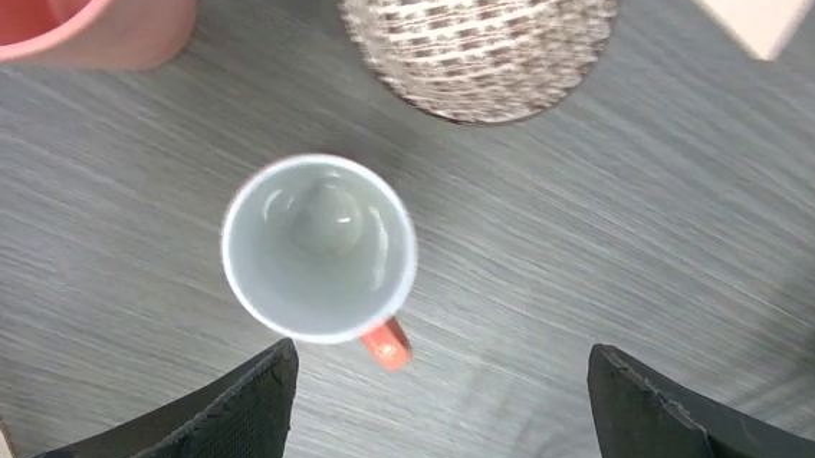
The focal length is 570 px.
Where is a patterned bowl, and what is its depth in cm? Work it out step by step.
Location: (509, 40)
Edges: (347, 30), (611, 30)
Apparent size = 611 - 347 = 264 px
Real size ≈ 10.8 cm
Distance = focal length * real size / apparent size = 570 * 10.8 / 264 = 23.3 cm
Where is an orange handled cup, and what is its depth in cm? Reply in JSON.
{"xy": [318, 239], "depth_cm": 28.4}
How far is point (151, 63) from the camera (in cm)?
23.5
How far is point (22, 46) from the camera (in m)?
0.135
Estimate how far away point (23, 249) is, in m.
0.256
